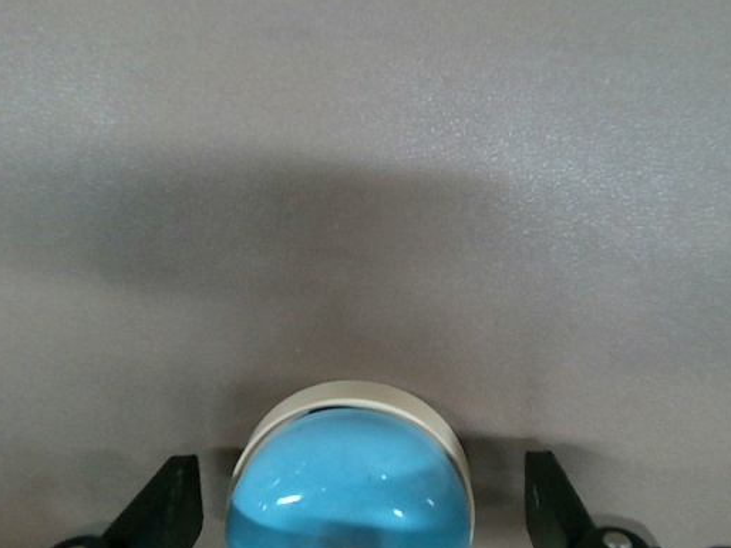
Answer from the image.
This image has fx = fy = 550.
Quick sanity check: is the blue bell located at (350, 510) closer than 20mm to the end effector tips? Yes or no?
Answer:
no
